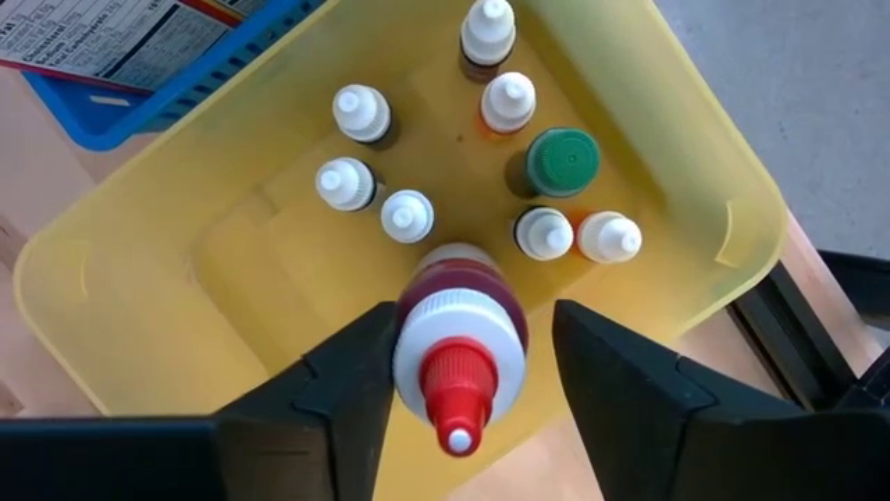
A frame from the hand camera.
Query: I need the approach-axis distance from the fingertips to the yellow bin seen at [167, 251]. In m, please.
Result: 0.070
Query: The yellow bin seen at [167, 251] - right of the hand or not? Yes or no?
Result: No
